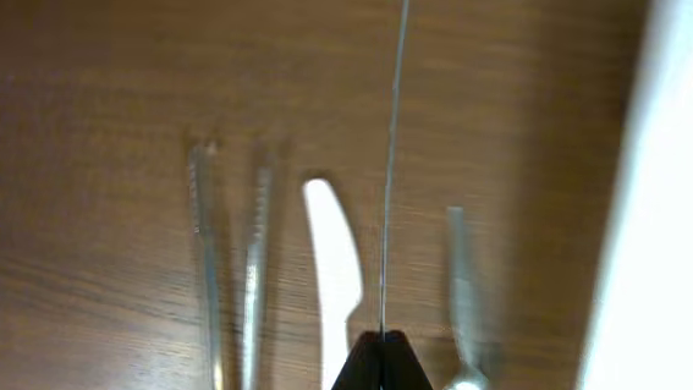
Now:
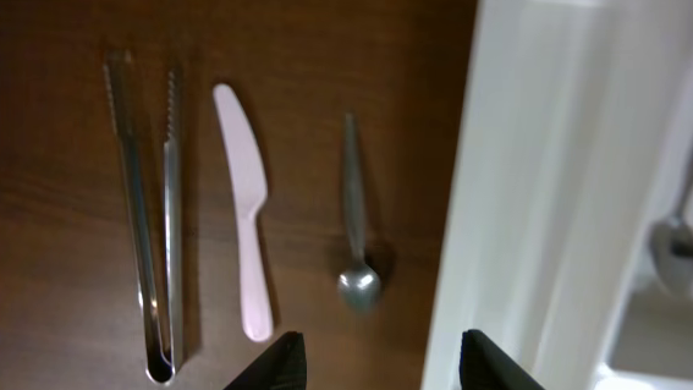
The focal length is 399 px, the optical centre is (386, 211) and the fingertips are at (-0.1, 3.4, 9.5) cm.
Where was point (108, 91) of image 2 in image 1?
[191, 187]
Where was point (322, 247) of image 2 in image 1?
[421, 348]
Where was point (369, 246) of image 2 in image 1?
[478, 350]
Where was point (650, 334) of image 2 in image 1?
out of view
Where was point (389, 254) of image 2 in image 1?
[497, 355]
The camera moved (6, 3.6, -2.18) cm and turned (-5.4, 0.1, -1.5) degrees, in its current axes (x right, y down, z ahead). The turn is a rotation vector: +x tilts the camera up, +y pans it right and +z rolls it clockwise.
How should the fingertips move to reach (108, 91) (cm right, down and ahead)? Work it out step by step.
In image 1: (191, 187)
Lens distortion: small
Without the rotation = (191, 187) rotated by (5.4, -0.1, 1.5) degrees = (189, 144)
Parallax in x = 189 - 108 = 81 px
Pixels from centre = 189 - 386 = -197 px
Depth = (focal length × move right - pixels from centre × move ahead) / parallax = (399 × 6 - (-197) × (-2.18)) / 81 = (2394 - 429.46) / 81 = 1964.54 / 81 = 24.3 cm
Right of the camera ≈ -17.2 cm
Down from the camera ≈ -7.4 cm
Offset = (right, down, depth) - fingertips = (-17.2, -7.4, 24.3) - (-0.1, 3.4, 9.5) = (-17.1, -10.8, 14.8) cm
If I closed now, would that point be between the fingertips? no
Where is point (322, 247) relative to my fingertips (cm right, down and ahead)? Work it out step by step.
In image 1: (421, 348)
Lens distortion: small
Without the rotation = (421, 348) rotated by (5.4, -0.1, 1.5) degrees = (416, 308)
Parallax in x = 416 - 322 = 94 px
Pixels from centre = 416 - 386 = 30 px
Depth = (focal length × move right - pixels from centre × move ahead) / parallax = (399 × 6 - 30 × (-2.18)) / 94 = (2394 - (-65.4)) / 94 = 2459.4 / 94 = 26.2 cm
Right of the camera = (x - centre x) × depth / focal length = (322 - 386) × 26.2 / 399 = -4.2 cm
Down from the camera = (y - centre y) × depth / focal length = (247 - 211) × 26.2 / 399 = 2.4 cm
Offset = (right, down, depth) - fingertips = (-4.2, 2.4, 26.2) - (-0.1, 3.4, 9.5) = (-4.1, -1.0, 16.7) cm
If I closed now, would that point be between the fingertips? no
